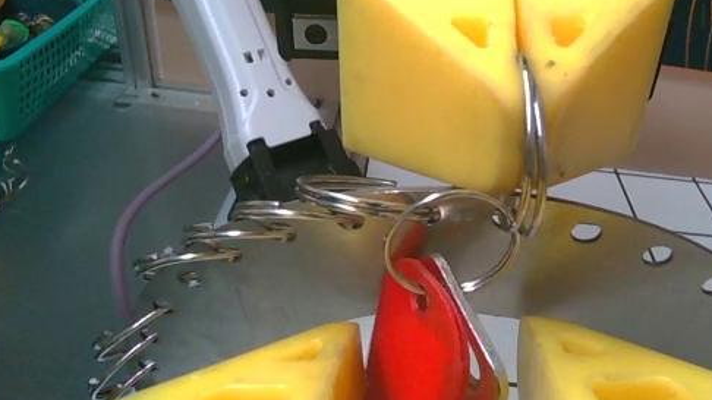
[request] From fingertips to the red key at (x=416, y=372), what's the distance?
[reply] 1.0 centimetres
